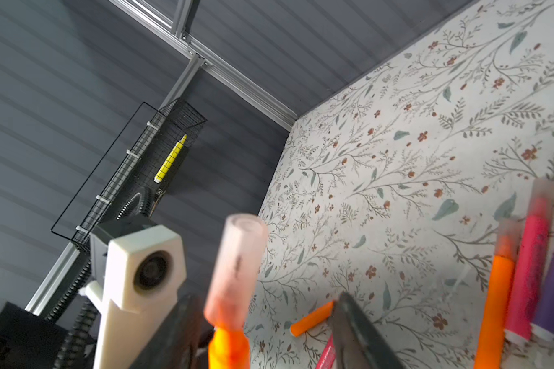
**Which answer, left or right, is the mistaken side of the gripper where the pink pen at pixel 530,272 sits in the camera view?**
left

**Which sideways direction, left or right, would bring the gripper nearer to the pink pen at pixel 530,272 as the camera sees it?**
right

